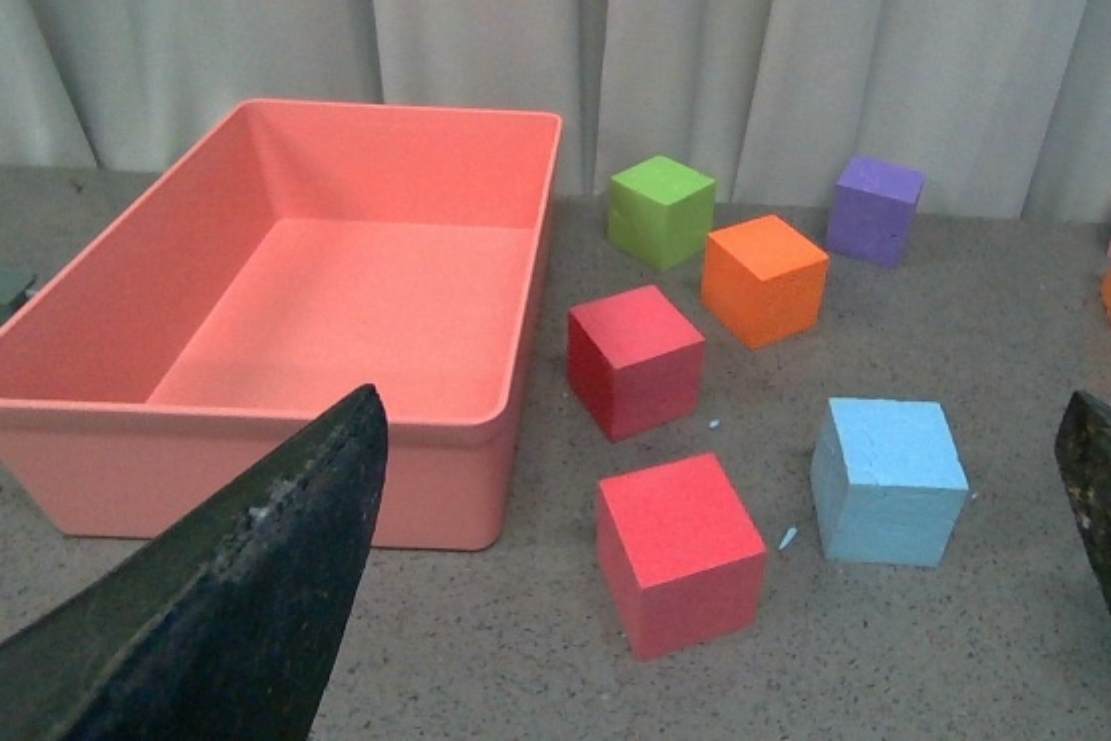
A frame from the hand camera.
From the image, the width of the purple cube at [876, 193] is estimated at 0.061 meters.
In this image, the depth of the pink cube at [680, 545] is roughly 0.352 meters.
